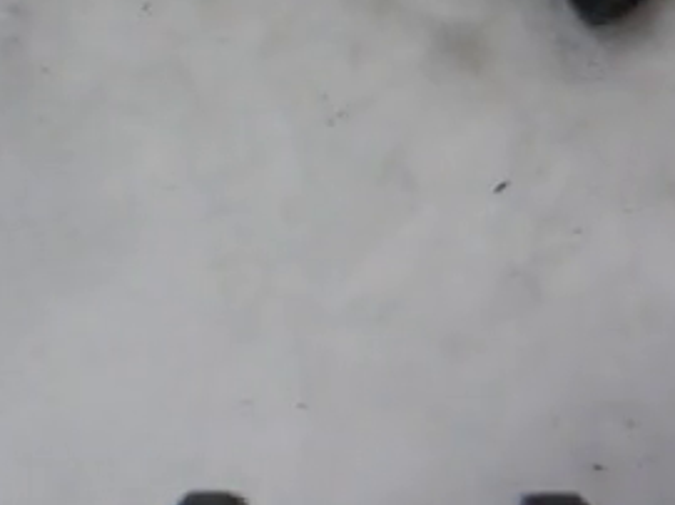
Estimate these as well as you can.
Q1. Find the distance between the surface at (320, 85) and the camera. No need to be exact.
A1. The range from the camera to the surface at (320, 85) is 0.21 m.

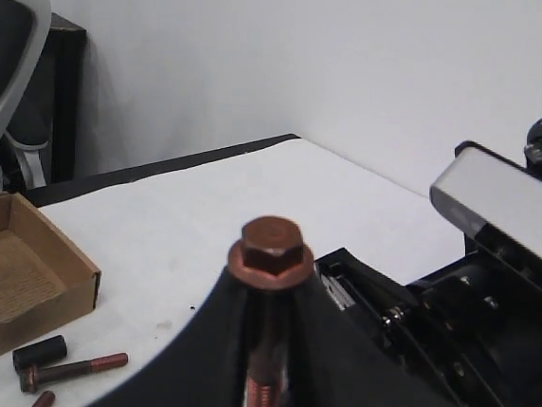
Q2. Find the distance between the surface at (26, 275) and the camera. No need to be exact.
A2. The range from the camera to the surface at (26, 275) is 0.43 m.

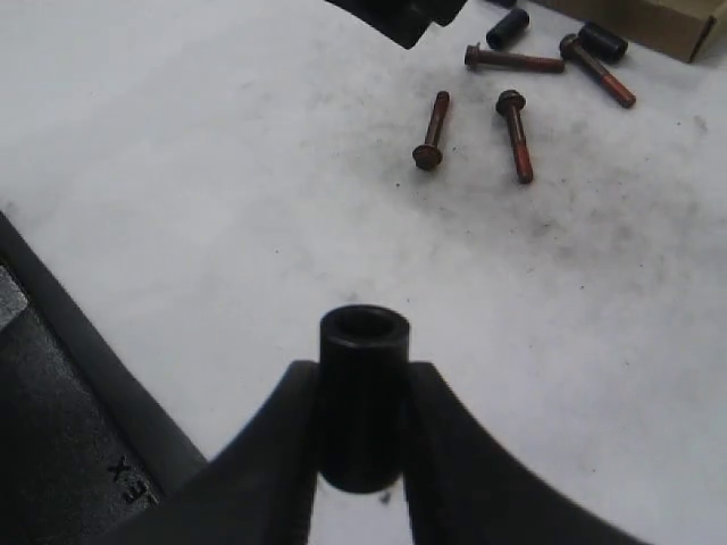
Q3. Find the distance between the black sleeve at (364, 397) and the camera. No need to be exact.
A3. The range from the camera to the black sleeve at (364, 397) is 0.11 m.

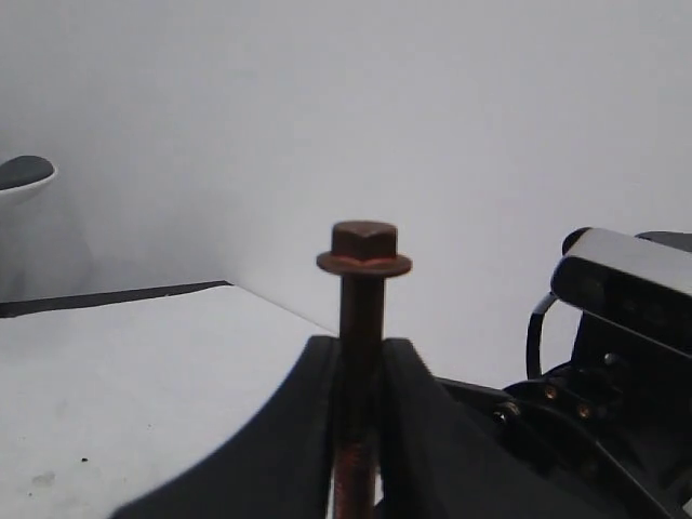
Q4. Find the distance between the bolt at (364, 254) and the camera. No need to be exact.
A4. The range from the camera to the bolt at (364, 254) is 0.11 m.

